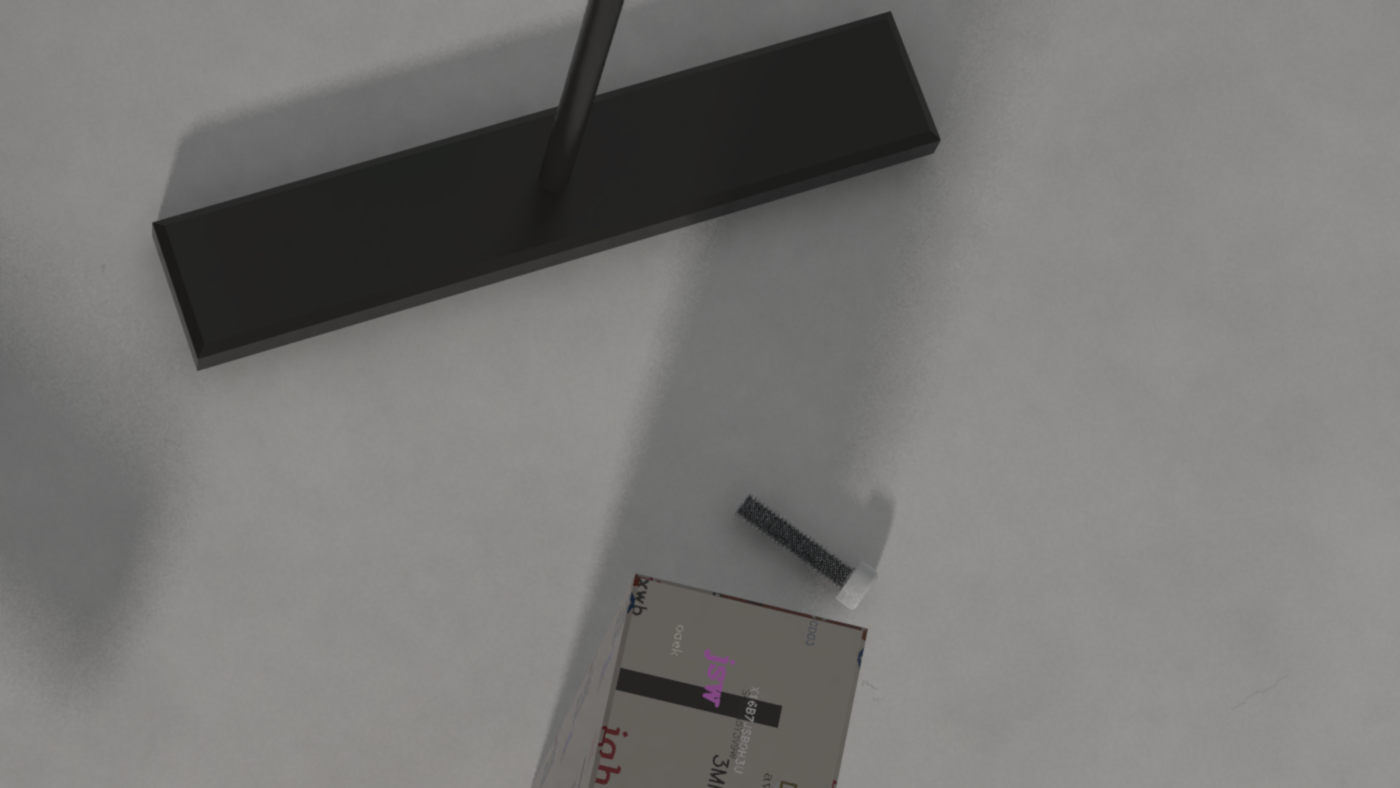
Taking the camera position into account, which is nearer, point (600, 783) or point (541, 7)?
point (600, 783)

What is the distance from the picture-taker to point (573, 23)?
0.821 meters

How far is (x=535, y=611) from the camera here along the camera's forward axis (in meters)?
0.783

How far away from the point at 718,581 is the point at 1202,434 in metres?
0.107

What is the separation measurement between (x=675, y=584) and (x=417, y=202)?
8.02 inches

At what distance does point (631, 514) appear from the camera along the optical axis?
0.791 metres

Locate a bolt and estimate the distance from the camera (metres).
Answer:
(810, 552), 0.787 metres

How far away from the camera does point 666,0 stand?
2.707 ft

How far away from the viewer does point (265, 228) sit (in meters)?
0.786

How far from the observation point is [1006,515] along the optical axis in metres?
0.802

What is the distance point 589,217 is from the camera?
796 mm

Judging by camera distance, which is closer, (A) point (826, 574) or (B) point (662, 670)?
(B) point (662, 670)

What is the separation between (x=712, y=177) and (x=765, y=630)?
0.212m

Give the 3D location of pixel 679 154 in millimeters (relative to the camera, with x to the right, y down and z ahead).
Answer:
(-4, -49, 803)

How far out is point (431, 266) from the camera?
2.586 ft

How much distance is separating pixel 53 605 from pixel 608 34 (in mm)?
162

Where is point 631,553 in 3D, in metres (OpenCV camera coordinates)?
(-0.014, 0.032, 0.789)

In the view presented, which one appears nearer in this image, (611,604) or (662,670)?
(662,670)
